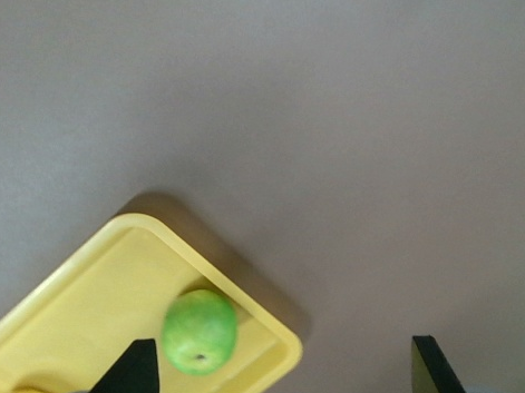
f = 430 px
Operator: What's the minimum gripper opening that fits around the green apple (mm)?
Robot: 74
